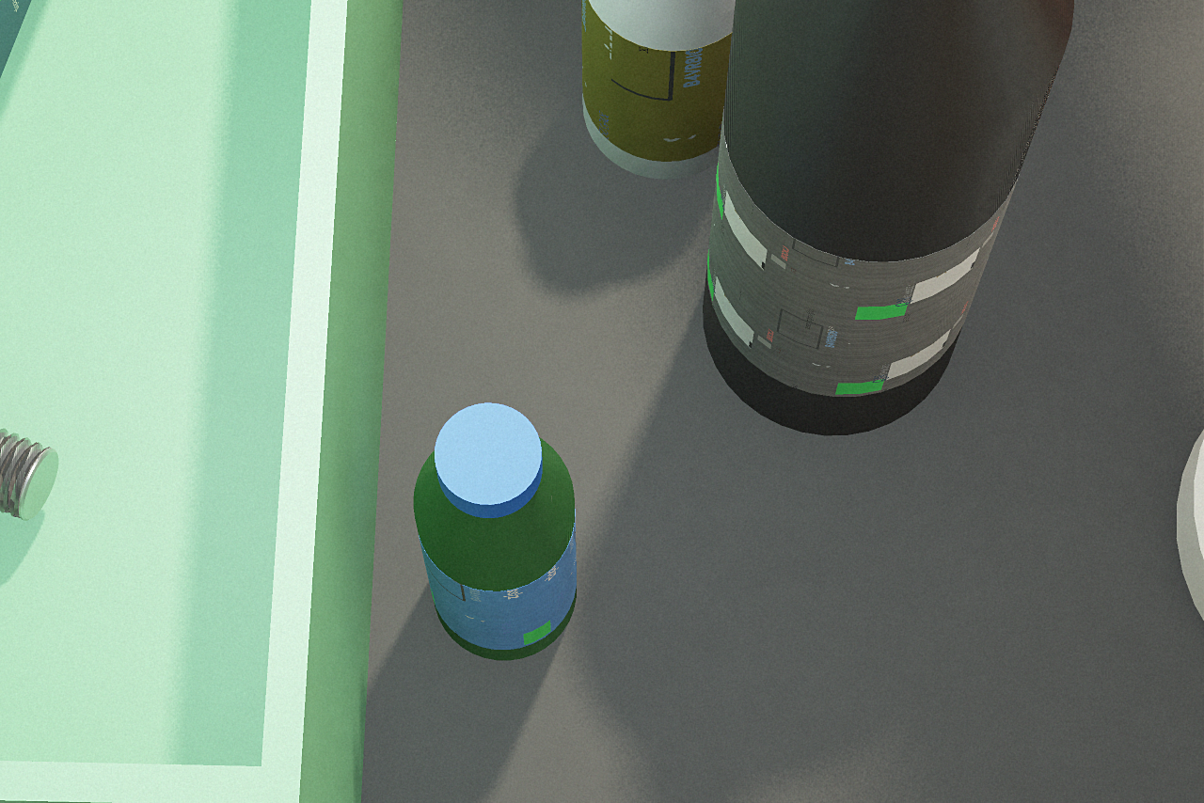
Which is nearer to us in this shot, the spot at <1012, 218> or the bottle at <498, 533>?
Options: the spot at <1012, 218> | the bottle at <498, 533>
the bottle at <498, 533>
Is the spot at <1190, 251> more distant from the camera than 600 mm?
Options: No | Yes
Yes
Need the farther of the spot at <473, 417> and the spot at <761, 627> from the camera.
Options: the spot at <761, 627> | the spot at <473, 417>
the spot at <761, 627>
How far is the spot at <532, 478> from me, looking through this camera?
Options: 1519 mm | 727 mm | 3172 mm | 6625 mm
727 mm
